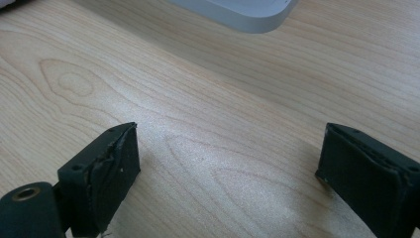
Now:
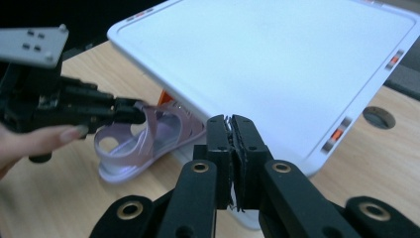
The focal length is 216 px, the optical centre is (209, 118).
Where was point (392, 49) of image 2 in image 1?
out of view
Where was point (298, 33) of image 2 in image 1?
out of view
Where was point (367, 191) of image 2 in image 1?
out of view
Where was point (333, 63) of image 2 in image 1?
out of view
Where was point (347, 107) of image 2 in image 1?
out of view
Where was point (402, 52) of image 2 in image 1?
out of view
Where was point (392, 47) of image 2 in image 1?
out of view
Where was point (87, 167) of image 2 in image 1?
out of view
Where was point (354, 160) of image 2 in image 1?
out of view
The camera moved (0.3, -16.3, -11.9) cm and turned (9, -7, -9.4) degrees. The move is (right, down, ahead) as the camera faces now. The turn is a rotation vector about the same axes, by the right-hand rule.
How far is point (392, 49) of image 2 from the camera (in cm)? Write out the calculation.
In image 1: out of view, so can't triangulate
Estimated depth ≈ 20.0 cm
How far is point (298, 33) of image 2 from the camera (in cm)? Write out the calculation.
In image 1: out of view, so can't triangulate
Estimated depth ≈ 22.1 cm
